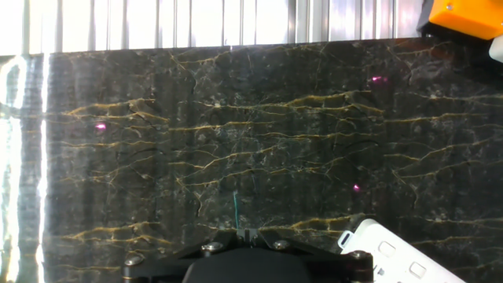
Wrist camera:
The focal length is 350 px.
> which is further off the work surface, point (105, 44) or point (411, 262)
point (411, 262)
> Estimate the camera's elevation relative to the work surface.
approx. 16 inches
